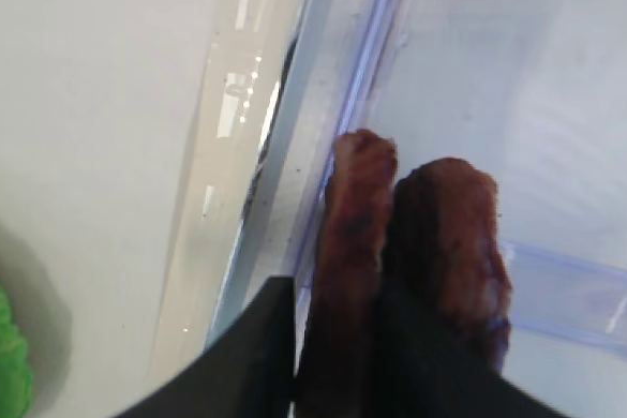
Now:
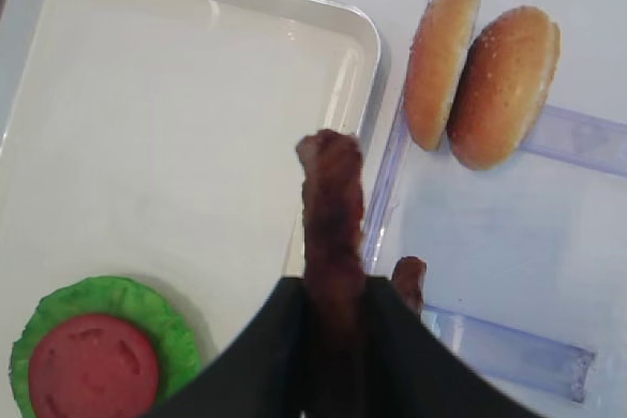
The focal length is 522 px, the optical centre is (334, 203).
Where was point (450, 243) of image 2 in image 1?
[497, 118]
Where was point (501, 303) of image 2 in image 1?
[568, 222]
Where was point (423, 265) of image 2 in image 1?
[490, 179]
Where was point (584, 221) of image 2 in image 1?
out of view
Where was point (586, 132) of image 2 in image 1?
out of view
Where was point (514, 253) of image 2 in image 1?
[605, 137]
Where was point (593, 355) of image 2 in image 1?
out of view
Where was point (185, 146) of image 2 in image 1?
out of view
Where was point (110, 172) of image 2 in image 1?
out of view
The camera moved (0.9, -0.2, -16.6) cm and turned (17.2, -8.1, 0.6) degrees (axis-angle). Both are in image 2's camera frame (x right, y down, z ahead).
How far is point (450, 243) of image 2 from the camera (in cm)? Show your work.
Match in image 1: (497, 118)
Lens distortion: small
Corrected for the turn = (497, 118) rotated by (-17.2, 8.1, -0.6) degrees = (582, 274)
Disparity in x = 582 - 450 = 132 px
Pixels from centre = 582 - 334 = 248 px
Depth = (focal length * move right - pixels from centre * move ahead) / disparity = (522 * 0.9 - 248 * (-16.6)) / 132 = (469.8 - (-4116.8)) / 132 = 4586.6 / 132 = 34.7 cm
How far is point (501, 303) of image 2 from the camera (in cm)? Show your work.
Match in image 1: (568, 222)
Lens distortion: small
Corrected for the turn = (568, 222) rotated by (-17.2, 8.1, -0.6) degrees = (683, 391)
Disparity in x = 683 - 501 = 182 px
Pixels from centre = 683 - 334 = 349 px
Depth = (focal length * move right - pixels from centre * move ahead) / disparity = (522 * 0.9 - 349 * (-16.6)) / 182 = (469.8 - (-5793.4)) / 182 = 6263.2 / 182 = 34.4 cm
